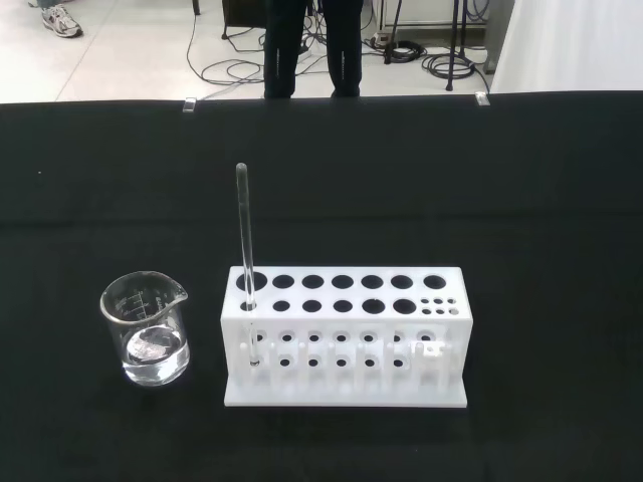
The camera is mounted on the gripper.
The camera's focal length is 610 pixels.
Give me the range from the camera to the rod. (in cm) A rough figure will do. Tell me briefly.
Answer:
The camera is 51 cm from the rod.
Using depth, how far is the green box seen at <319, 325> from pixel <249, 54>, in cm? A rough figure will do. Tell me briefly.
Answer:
I can't spot any green box.
Any idea how far pixel <190, 145> is from pixel <406, 153>, in cm? A rough figure will do. Tell me briefly.
Answer:
Looks like 33 cm.
Can you tell how far pixel <195, 441> is from the camera, in cm? A rough figure will do. Tell me briefly.
Answer:
About 56 cm from the camera.
